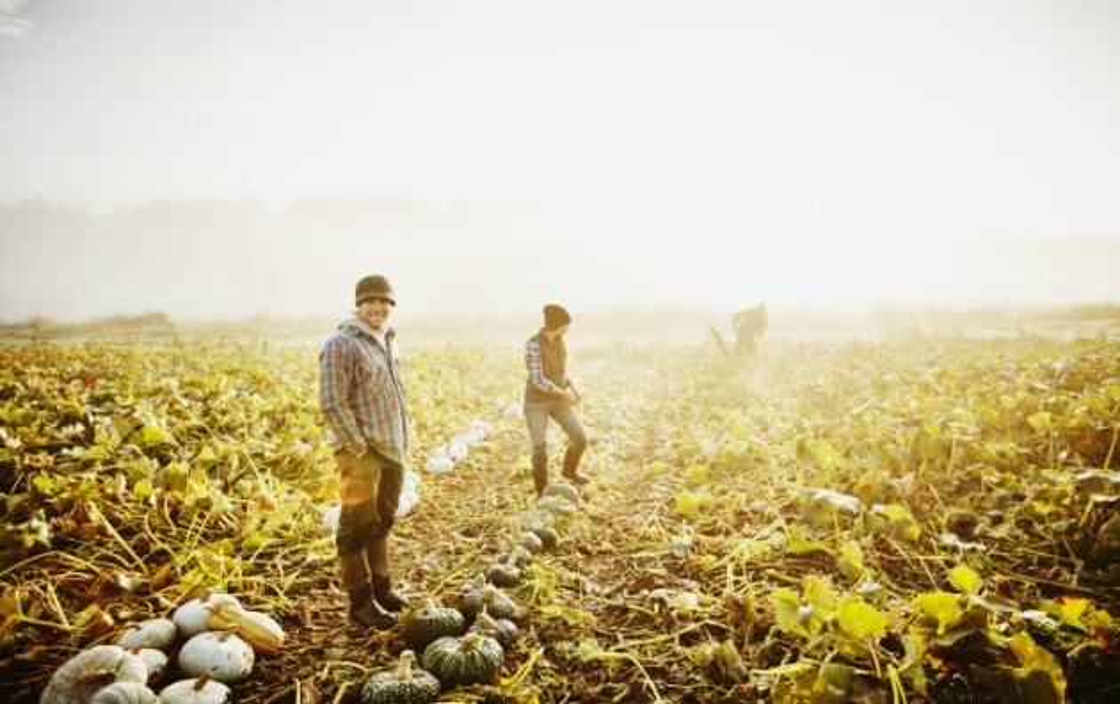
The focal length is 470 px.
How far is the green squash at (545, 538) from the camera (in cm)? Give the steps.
Opposite edges: (530, 525), (556, 548)
Physical size ≈ 35.6 cm
Apparent size = √((556 − 530)² + (548 − 525)²) = 35 px
Distance = focal length × physical size ÷ apparent size = 470 × 35.6 ÷ 35 = 478.1 cm
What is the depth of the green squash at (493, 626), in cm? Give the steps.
Opposite edges: (475, 619), (517, 638)
Physical size ≈ 31.9 cm
Apparent size = √((517 − 475)² + (638 − 619)²) = 46 px
Distance = focal length × physical size ÷ apparent size = 470 × 31.9 ÷ 46 = 325.9 cm
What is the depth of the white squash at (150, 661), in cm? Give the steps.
Opposite edges: (137, 646), (156, 681)
Physical size ≈ 24.1 cm
Apparent size = √((156 − 137)² + (681 − 646)²) = 40 px
Distance = focal length × physical size ÷ apparent size = 470 × 24.1 ÷ 40 = 283.2 cm
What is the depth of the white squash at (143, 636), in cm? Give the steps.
Opposite edges: (121, 635), (176, 637)
Physical size ≈ 35.7 cm
Apparent size = √((176 − 121)² + (637 − 635)²) = 55 px
Distance = focal length × physical size ÷ apparent size = 470 × 35.7 ÷ 55 = 305.1 cm
